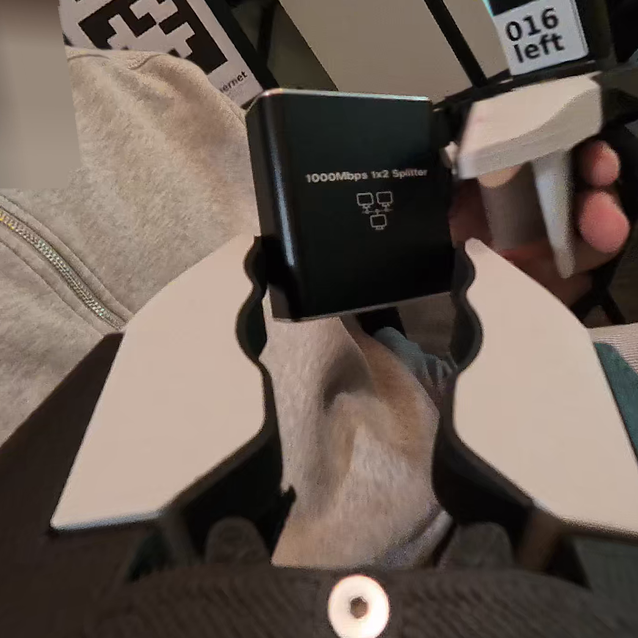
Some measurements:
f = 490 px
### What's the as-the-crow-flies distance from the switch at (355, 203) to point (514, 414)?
6.8 cm

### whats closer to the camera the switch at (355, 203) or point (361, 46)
The switch at (355, 203)

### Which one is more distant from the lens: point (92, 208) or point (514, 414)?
Point (92, 208)

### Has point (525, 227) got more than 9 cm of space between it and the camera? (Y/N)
Y

